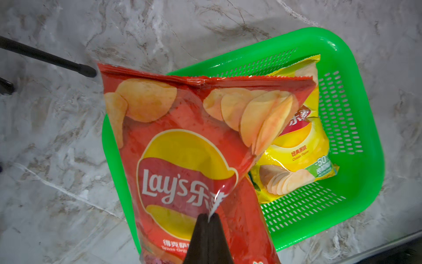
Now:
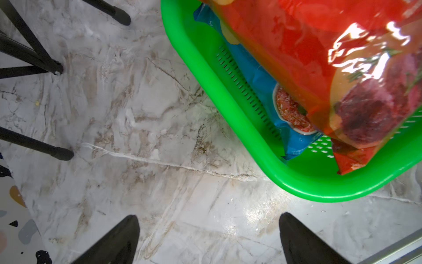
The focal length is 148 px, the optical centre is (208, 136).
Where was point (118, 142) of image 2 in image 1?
[53, 173]
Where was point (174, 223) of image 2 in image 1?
[84, 254]
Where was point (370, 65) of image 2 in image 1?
moved
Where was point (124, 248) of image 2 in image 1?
on the gripper
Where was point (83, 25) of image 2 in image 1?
hidden
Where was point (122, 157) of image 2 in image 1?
[53, 188]
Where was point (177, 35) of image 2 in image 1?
[110, 147]
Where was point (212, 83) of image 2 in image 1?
[124, 189]
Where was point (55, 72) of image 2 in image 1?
[3, 93]
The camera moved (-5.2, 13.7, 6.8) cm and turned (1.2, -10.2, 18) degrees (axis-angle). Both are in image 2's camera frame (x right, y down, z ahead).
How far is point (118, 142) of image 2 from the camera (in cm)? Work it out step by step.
Same point in image 1: (53, 173)
Lens distortion: small
Corrected for the turn = (53, 173) rotated by (-1.2, 10.2, -18) degrees = (115, 207)
Shift in y = 207 - 142 = 65 px
Pixels from centre = 207 - 136 = 71 px
Depth = (focal length * move down - pixels from centre * move ahead) / shift = (148 * 13.7 - 71 * 6.8) / 65 = (2027.6 - 482.8) / 65 = 1544.8 / 65 = 23.8 cm
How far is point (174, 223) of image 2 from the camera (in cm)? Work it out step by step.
Same point in image 1: (84, 254)
Lens distortion: small, but non-square pixels can throw off triangulation
Depth: about 23.1 cm
